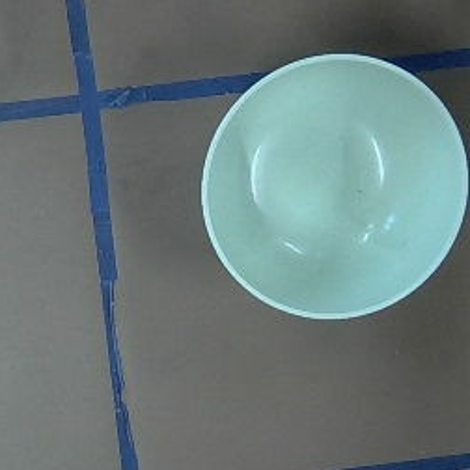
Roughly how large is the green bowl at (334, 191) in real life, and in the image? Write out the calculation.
Real size ≈ 13.5 cm
Opposite edges: (202, 186), (467, 186)
Size in pixels = 467 - 202 = 265 px
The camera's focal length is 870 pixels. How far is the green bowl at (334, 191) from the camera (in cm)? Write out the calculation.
Depth = focal length × real size / size in pixels = 870 × 13.5 / 265 = 44.3 cm
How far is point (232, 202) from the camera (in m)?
0.471
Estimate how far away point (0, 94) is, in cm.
47.9
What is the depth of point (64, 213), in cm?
49.1
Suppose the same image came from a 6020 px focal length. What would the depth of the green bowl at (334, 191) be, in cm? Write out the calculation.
Depth = focal length × real size / size in pixels = 6020 × 13.5 / 265 = 306.7 cm
